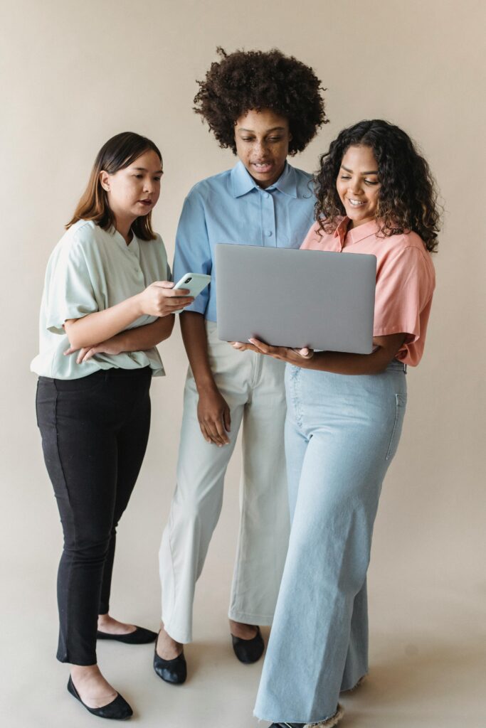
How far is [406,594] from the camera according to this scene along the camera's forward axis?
3.03 m

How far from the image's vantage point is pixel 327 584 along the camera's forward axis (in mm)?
2016

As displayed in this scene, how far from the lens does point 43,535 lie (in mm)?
3285

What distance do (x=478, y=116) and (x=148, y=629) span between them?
2.29 meters

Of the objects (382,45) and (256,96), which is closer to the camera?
(256,96)

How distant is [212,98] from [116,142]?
15.8 inches

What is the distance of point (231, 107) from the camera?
229 centimetres

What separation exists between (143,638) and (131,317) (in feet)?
3.93

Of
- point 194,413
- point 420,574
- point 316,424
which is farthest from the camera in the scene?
point 420,574

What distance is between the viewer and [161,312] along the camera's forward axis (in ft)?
6.34

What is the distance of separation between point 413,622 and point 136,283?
5.15 feet

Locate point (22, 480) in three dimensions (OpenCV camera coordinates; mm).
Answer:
(-918, 487, 3396)

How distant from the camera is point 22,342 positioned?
3.34 meters

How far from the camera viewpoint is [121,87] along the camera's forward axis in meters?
3.20

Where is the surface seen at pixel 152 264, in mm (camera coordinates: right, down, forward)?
(-252, -277, 2279)

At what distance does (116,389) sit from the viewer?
2.13 metres

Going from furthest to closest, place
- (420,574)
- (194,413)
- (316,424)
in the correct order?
(420,574), (194,413), (316,424)

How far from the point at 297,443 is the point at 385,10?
1964mm

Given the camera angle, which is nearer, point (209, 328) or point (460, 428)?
point (209, 328)

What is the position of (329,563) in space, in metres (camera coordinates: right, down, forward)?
(0.21, 0.49, 2.01)

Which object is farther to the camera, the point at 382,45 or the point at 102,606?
the point at 382,45

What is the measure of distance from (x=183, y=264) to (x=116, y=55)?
126 cm

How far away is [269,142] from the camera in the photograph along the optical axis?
2.27 metres
